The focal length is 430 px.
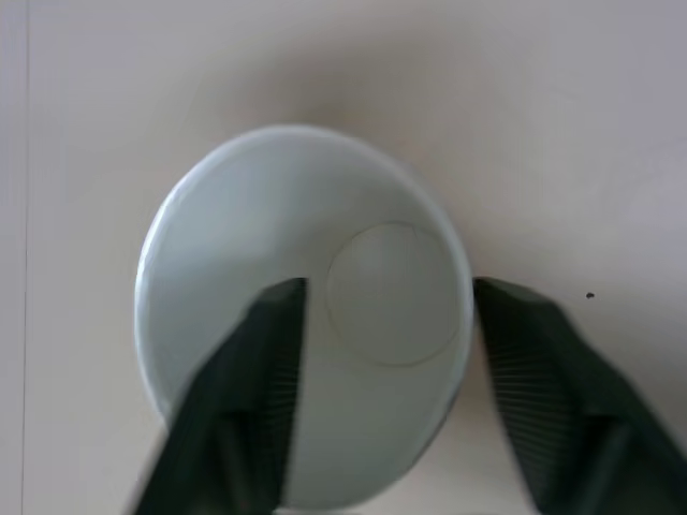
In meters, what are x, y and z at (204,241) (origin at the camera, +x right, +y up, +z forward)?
(-0.036, 0.005, 0.108)

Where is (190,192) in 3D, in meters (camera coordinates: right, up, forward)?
(-0.036, 0.016, 0.098)

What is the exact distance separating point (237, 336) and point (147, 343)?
43 mm

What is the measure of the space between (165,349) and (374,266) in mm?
69

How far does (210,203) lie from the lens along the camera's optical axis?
0.104 m

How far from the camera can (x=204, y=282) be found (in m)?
0.111

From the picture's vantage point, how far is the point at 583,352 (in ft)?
0.227

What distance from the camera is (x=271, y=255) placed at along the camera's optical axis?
4.99 inches

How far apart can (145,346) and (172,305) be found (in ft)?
0.038

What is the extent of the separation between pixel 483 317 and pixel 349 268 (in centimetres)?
6.2

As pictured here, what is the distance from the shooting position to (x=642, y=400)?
0.217 ft

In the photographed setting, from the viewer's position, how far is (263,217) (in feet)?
0.380

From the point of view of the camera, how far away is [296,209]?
119 millimetres

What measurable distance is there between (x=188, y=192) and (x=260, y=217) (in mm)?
22

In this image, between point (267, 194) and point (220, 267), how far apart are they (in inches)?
0.96

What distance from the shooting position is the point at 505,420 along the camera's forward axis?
0.274 feet

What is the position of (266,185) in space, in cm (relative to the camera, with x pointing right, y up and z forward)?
(-1.9, 1.8, 10.4)

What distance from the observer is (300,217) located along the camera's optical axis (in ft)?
0.404
